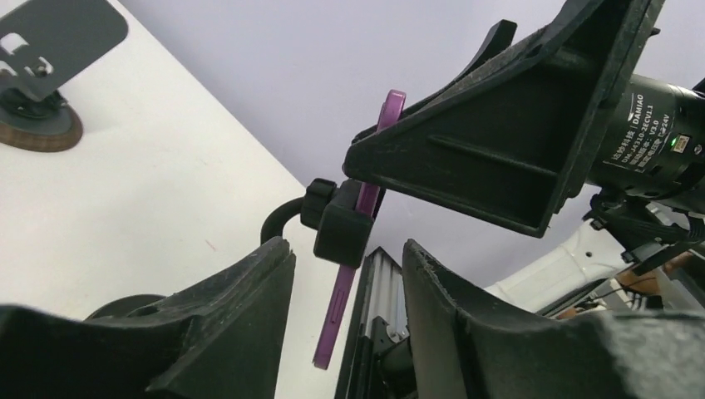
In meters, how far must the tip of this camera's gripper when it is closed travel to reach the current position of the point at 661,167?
0.15

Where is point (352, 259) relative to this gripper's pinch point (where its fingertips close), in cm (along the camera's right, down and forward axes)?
(0.3, 0.9, 1.1)

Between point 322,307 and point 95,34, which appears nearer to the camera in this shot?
point 95,34

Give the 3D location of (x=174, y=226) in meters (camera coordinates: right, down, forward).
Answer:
(-0.195, 0.024, 0.381)

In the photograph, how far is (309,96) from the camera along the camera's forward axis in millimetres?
671

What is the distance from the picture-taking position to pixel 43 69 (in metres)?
0.29

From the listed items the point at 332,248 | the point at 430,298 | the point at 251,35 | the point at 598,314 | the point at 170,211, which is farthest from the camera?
the point at 251,35

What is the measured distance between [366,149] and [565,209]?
0.65 meters

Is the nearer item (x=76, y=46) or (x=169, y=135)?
(x=76, y=46)

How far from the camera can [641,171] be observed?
0.17 metres

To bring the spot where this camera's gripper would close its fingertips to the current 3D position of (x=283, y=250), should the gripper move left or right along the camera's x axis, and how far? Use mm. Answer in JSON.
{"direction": "left", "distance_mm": 22}

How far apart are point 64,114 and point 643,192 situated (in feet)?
1.55

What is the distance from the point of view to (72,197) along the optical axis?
31.4cm

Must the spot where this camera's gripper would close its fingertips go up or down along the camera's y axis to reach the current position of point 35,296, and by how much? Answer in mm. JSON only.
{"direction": "down", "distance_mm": 47}

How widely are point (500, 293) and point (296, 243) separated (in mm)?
289

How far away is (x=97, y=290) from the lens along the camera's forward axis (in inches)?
10.95

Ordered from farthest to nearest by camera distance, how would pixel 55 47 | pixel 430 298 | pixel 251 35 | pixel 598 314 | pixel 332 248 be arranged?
pixel 251 35
pixel 55 47
pixel 332 248
pixel 430 298
pixel 598 314

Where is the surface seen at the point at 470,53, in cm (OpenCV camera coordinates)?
(19.4, -25.7, 61.4)

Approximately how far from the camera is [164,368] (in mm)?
56

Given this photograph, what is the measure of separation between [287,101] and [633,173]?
0.60 meters

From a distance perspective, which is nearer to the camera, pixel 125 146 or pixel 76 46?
pixel 76 46

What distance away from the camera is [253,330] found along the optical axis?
3.94 inches

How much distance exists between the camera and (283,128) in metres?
0.70

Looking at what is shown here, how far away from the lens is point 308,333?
42.9 centimetres

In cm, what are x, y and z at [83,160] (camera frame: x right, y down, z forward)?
(-26.7, -4.2, 34.8)

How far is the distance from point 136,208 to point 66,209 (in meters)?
0.06

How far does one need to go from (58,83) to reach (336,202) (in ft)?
0.94
